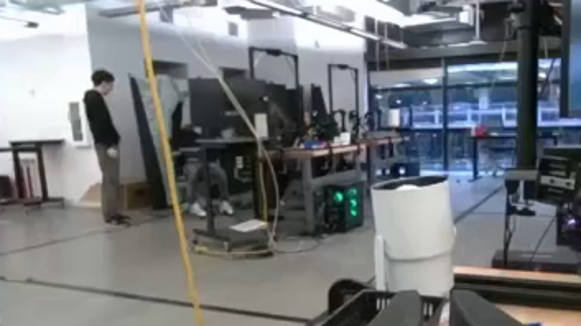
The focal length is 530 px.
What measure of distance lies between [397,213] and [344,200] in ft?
13.903

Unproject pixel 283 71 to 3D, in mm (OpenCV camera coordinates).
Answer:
(-42, -932, 5728)

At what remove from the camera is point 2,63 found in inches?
256.33

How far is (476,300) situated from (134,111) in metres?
6.055

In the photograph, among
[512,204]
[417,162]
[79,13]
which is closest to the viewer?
[512,204]

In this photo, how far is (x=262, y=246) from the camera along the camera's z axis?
438.0cm

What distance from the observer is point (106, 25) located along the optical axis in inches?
243.74

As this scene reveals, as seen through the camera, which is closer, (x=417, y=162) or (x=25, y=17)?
(x=417, y=162)

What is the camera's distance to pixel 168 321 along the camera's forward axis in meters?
2.944

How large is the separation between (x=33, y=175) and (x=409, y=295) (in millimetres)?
7026

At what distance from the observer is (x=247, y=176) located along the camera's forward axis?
15.650ft

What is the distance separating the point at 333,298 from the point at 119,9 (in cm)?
600.6

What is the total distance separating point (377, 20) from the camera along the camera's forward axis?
558.0 cm

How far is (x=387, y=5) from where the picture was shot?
5.507 metres

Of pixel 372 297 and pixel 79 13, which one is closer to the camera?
pixel 372 297

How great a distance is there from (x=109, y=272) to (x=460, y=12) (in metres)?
3.984

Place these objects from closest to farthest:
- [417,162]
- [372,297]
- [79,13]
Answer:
[372,297] < [417,162] < [79,13]

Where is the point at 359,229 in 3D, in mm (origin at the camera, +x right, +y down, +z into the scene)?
(647, 621, 4907)

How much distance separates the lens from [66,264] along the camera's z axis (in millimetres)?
4235

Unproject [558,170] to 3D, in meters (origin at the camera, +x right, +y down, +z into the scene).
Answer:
(0.316, 0.007, 0.590)

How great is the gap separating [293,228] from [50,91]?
129.53 inches

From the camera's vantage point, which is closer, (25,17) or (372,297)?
(372,297)

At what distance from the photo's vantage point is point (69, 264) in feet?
13.869
